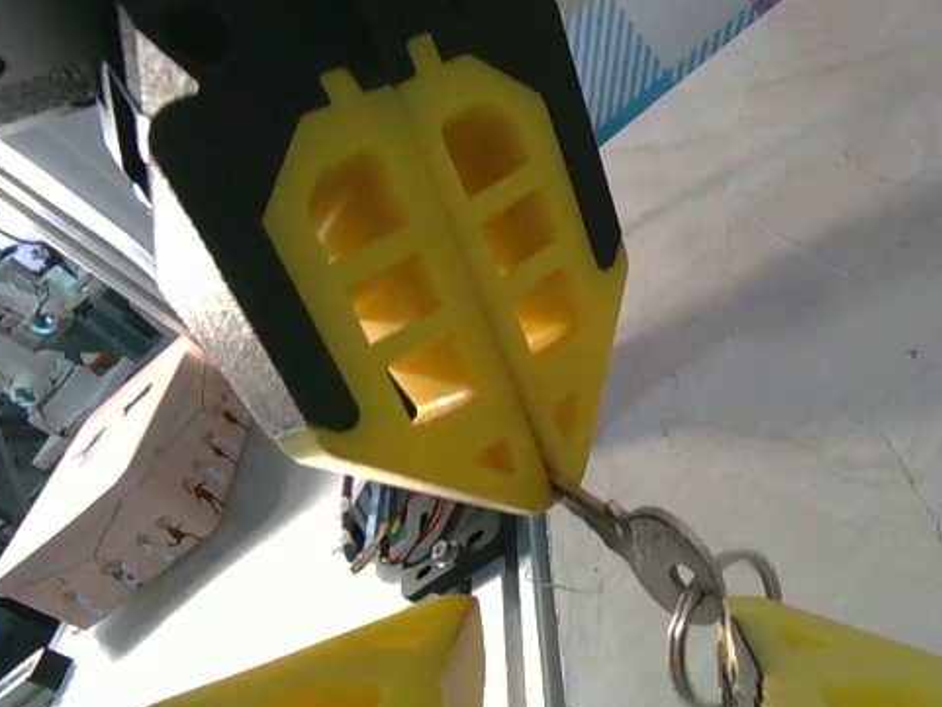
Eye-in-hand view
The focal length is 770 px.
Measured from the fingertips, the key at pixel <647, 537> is 1.3 centimeters away.
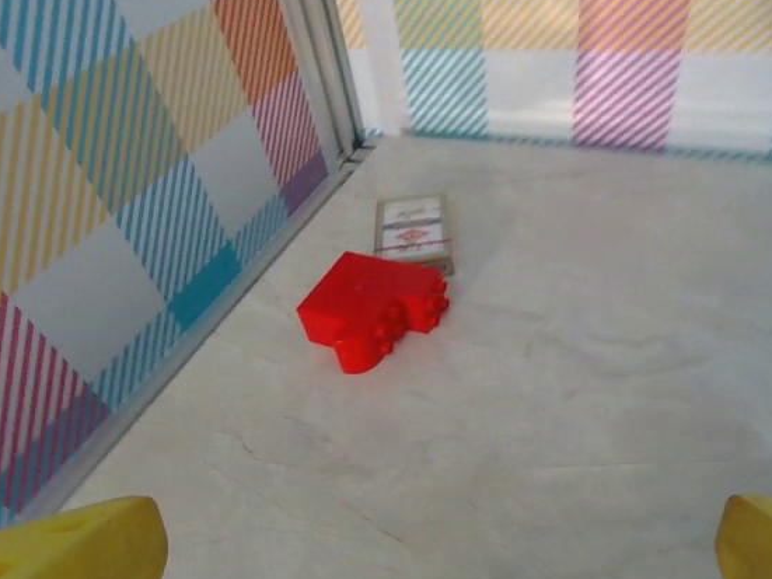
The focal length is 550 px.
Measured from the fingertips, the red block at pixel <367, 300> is 26.8 centimeters away.
